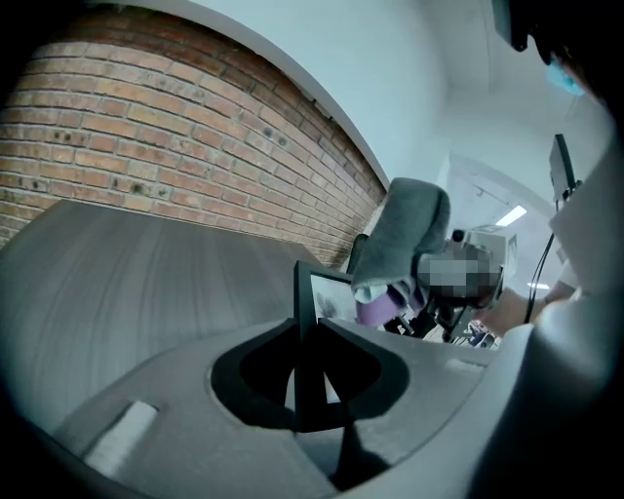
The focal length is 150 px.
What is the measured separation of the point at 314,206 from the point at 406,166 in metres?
0.85

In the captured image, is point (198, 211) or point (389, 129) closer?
point (198, 211)

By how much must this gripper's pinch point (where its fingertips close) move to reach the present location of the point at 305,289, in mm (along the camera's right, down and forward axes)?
(-13, -16, 18)

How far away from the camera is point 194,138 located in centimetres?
35.5

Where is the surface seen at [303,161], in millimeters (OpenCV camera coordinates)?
(-35, -422, 654)

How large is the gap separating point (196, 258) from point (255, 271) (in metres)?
0.19

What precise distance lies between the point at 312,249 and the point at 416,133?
4.054ft

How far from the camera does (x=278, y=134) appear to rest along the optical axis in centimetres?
51.6

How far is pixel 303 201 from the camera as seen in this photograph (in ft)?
2.59

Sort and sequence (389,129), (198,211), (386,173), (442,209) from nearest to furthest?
(442,209)
(198,211)
(389,129)
(386,173)

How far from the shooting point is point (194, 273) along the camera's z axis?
0.32m

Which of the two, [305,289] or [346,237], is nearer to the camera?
[305,289]

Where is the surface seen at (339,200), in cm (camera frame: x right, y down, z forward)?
(19.2, -32.0, 94.9)

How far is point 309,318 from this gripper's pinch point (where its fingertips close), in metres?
0.01

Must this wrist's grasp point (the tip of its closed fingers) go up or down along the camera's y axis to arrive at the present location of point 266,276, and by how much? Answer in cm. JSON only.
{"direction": "down", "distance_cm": 4.3}

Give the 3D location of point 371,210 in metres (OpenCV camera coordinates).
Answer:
(0.557, -0.348, 1.269)

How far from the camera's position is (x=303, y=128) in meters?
0.56

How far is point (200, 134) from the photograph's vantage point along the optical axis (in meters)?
0.36

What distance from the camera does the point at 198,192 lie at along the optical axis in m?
0.46

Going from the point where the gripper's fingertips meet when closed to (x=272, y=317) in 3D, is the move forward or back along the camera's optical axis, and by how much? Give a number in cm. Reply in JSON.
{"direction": "forward", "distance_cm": 23.4}

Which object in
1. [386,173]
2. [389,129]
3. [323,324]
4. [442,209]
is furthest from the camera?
[386,173]

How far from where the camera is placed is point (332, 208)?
0.95 meters

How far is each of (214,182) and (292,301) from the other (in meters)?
0.52

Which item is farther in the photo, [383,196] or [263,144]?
[383,196]

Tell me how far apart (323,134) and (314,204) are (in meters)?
0.38

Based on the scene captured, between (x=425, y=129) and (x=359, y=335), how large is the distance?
164.5cm

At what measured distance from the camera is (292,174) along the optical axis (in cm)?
66.4
